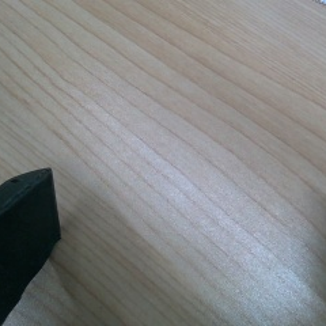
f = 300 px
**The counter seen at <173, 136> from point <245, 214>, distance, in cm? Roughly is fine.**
roughly 4 cm

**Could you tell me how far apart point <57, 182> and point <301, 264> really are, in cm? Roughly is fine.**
roughly 9 cm

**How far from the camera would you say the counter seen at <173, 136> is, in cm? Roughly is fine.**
roughly 12 cm

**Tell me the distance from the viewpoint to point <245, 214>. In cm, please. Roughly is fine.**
roughly 10 cm

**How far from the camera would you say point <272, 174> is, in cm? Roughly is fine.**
roughly 11 cm

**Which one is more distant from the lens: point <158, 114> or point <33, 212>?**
point <158, 114>

